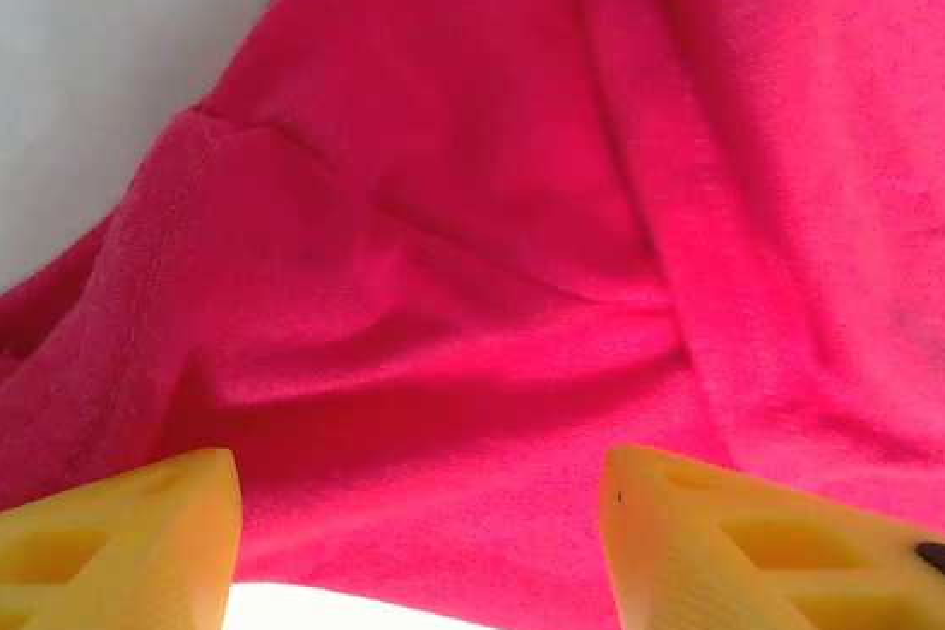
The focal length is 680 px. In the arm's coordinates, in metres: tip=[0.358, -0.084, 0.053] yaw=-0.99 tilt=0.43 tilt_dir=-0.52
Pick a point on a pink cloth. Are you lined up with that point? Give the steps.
Pink cloth: at (572, 172)
Where the gripper would land: (373, 412)
Offset right in the image ≈ 0.038 m
Offset up in the image ≈ 0.037 m
Image right, in the arm's axes = (cos(yaw), sin(yaw)) = (cos(-0.99), sin(-0.99)) = (0.549, -0.836)
Image up, in the arm's axes = (-sin(yaw), cos(yaw)) = (0.836, 0.549)
Move = offset right × image right + offset up × image up = 0.038 × (0.549, -0.836) + 0.037 × (0.836, 0.549) = (0.052, -0.011) m
Target = tip + move = (0.358, -0.084) + (0.052, -0.011) = (0.410, -0.095) m
Length of the move = √(0.052² + (-0.011)²) = 0.053 m
Lined up (within 0.02 m)? 0.053 ≥ 0.02, so no
